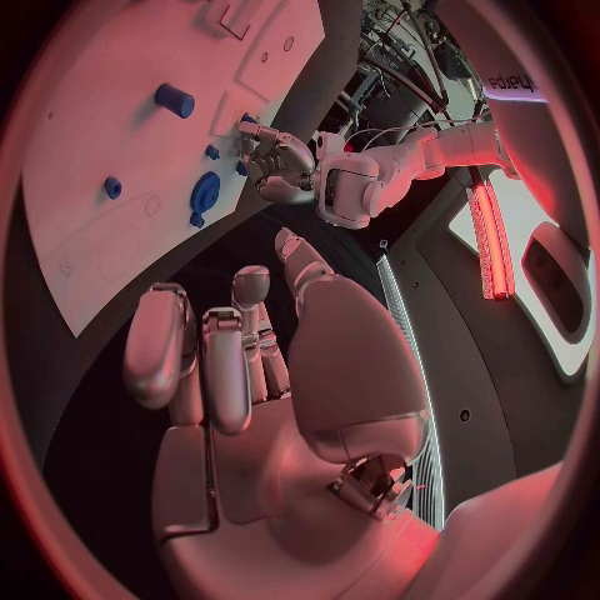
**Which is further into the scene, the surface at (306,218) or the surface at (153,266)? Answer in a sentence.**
The surface at (306,218) is the farther one.

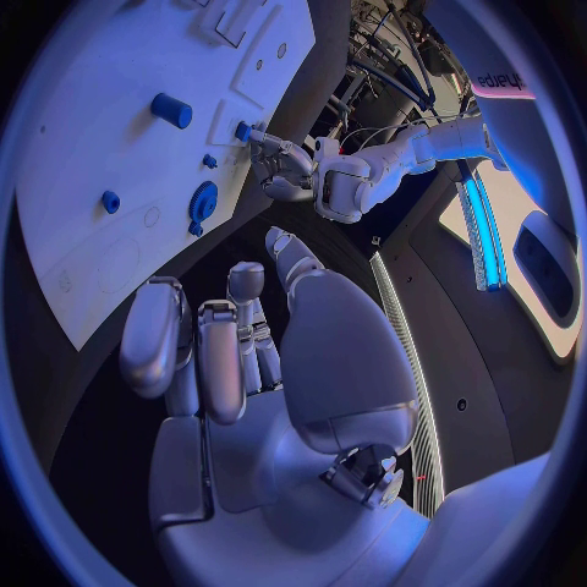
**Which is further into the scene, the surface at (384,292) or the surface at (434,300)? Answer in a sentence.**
The surface at (384,292) is the farther one.

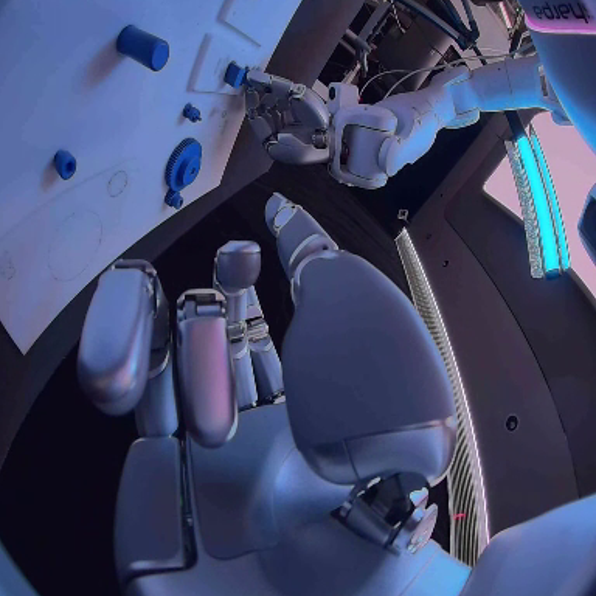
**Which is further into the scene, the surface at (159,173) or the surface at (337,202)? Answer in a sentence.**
The surface at (337,202) is the farther one.

